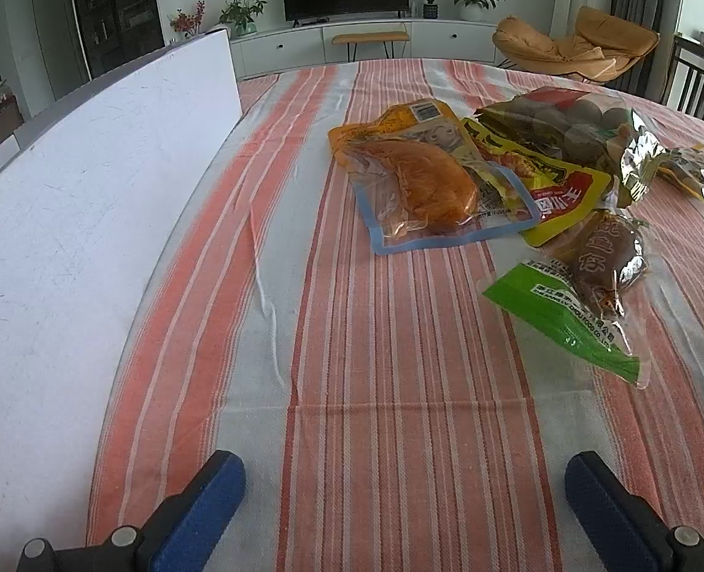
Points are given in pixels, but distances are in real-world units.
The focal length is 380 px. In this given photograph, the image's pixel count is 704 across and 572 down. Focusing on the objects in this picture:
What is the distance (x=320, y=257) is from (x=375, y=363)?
0.211 feet

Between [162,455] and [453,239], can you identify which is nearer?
[162,455]

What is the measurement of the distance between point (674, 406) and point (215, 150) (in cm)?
34.1

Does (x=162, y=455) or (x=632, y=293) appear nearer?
(x=162, y=455)

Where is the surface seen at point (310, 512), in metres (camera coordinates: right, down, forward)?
(-0.014, 0.066, 0.098)

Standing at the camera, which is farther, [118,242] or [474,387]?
[118,242]

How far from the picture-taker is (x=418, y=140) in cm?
23.3

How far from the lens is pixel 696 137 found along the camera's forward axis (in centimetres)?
33.0

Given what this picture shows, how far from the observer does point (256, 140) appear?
297 mm

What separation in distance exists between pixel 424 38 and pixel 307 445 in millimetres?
2694

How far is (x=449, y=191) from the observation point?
176 mm

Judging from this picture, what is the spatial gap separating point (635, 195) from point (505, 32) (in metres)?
1.98

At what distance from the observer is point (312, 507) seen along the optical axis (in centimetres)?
9.8

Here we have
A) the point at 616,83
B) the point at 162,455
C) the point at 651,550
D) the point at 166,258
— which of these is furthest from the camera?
the point at 616,83

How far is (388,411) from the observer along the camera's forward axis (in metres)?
0.12

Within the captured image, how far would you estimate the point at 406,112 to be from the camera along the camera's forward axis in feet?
0.85

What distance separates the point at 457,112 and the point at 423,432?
291 millimetres

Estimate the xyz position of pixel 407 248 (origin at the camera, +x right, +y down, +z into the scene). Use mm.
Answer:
(25, -18, 174)

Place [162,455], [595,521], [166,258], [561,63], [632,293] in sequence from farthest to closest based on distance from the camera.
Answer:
1. [561,63]
2. [166,258]
3. [632,293]
4. [162,455]
5. [595,521]

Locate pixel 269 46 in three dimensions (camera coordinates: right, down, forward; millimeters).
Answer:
(-620, -1675, 2207)

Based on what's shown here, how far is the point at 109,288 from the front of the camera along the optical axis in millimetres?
145

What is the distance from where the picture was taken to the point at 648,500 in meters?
0.08

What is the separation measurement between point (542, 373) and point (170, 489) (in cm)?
13.8
